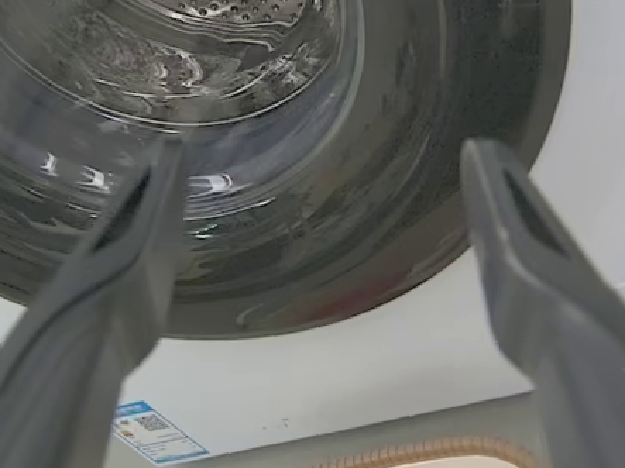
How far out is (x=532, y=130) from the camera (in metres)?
0.355

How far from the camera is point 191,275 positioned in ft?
1.622

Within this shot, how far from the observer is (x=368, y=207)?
1.400 feet

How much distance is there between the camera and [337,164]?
42.1cm

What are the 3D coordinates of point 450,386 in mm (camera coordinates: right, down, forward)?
(120, 130, 633)

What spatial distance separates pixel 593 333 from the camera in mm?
81

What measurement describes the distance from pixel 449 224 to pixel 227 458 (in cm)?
47.6

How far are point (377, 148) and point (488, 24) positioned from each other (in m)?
0.106

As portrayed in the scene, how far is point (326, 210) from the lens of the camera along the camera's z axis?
43.9 centimetres

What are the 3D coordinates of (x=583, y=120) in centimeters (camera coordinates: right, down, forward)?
(16.0, -6.8, 40.7)

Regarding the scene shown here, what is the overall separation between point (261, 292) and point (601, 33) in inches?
10.72

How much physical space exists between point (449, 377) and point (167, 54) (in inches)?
14.34

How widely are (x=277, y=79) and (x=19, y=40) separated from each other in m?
0.173

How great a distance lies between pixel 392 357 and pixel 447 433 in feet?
0.351

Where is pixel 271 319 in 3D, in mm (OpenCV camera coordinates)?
(-29, 58, 505)

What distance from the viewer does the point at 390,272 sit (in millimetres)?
454

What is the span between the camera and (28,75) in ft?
1.515

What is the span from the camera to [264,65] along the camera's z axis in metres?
0.446
